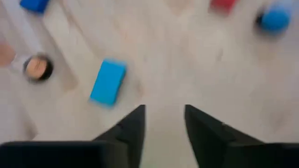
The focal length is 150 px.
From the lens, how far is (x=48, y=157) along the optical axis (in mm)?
36

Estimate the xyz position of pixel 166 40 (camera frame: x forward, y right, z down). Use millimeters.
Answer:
(237, 26, -70)

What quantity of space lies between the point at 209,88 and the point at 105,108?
6.08 inches

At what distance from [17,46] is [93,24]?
5.45 inches

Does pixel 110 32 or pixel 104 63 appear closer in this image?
pixel 104 63

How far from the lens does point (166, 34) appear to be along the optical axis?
23.9cm

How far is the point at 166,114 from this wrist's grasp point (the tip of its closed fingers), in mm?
111

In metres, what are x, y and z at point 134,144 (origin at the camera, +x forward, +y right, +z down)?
(0.068, -0.007, 0.027)

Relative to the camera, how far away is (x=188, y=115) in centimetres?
9.7

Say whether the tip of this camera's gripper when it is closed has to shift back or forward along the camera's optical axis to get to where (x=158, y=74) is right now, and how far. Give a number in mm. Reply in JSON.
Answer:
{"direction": "forward", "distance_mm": 119}

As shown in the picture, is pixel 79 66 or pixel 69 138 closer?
pixel 69 138

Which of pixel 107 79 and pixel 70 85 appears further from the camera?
pixel 70 85

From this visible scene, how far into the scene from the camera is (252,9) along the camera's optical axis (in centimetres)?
23.5

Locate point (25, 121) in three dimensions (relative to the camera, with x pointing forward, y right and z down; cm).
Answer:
(23.2, -19.4, 5.7)

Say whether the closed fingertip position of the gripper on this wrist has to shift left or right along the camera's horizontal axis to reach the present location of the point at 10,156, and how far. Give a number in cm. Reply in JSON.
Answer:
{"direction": "left", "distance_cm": 4.4}

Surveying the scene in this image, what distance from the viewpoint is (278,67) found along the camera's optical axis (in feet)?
0.705

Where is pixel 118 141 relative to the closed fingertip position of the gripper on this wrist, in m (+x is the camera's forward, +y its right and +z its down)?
(-0.052, -0.022, 0.003)

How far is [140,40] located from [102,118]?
0.439 ft

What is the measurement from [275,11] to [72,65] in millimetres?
309

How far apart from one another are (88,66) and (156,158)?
17.2 centimetres

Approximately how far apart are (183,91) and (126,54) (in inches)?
4.14

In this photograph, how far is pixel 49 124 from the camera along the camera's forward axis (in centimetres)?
22.8

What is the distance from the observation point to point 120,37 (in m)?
0.245

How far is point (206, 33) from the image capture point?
9.21 inches

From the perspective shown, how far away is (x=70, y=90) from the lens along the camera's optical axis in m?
0.235
